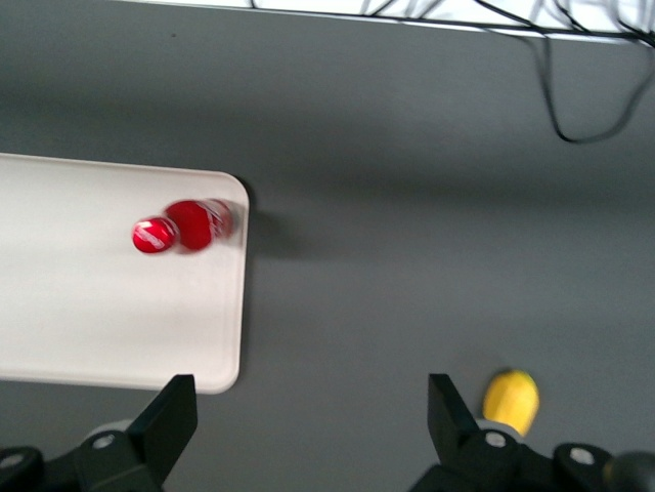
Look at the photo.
(1) remaining TCP advance to the bottle @ (184, 228) (centimeters)? Digits only.
Solution: 18.3
(2) Tell me the up/down offset of the bottle @ (184, 228) relative to the end effector's line of sight in the wrist image. Report lengths in centimeters. Digits only. Positive means down.
Solution: -4.6
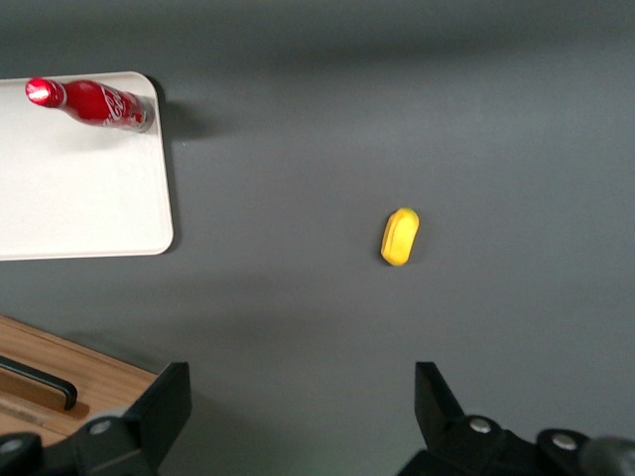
(3) remaining TCP advance to the bottle @ (93, 104) (centimeters)? Digits only.
Solution: 30.4
(4) Tell me the up/down offset of the bottle @ (93, 104) relative to the end effector's line of sight in the wrist image. Report lengths in centimeters. Digits only. Use signs: + is down.
Solution: -17.0
